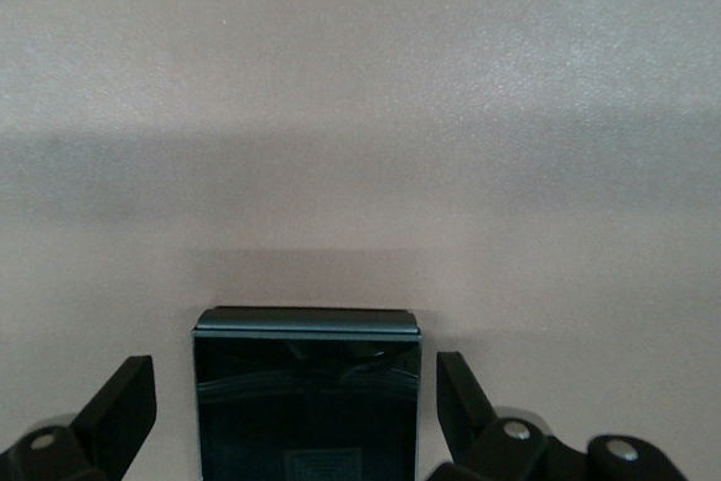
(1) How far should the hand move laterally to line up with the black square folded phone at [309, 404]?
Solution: Right by 0.5 centimeters.
